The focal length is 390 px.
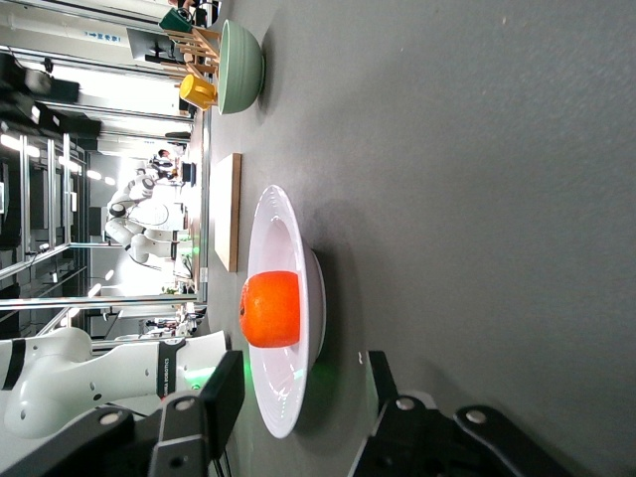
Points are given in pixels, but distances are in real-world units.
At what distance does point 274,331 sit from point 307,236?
0.101 m

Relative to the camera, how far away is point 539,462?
88mm

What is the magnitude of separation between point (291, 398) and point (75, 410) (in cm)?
63.0

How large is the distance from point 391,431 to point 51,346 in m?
0.903

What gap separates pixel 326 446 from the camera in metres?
0.307

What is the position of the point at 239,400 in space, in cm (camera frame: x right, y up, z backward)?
(-3.4, -6.7, -15.9)

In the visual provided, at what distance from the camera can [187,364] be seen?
0.792 meters

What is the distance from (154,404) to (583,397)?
2.862ft

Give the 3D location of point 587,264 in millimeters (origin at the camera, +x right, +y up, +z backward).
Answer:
(83, -8, -118)

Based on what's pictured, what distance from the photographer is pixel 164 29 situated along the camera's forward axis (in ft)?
3.535

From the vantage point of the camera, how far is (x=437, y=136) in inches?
7.39

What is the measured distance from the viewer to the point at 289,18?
0.443m

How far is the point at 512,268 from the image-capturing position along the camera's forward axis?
0.475 ft

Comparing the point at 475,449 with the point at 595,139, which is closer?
the point at 475,449

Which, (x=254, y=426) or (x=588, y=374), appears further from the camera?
(x=254, y=426)

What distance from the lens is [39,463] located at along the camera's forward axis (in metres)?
0.091

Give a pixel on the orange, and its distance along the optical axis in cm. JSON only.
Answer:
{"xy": [270, 309], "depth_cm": 30.4}

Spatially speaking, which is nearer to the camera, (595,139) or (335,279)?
(595,139)
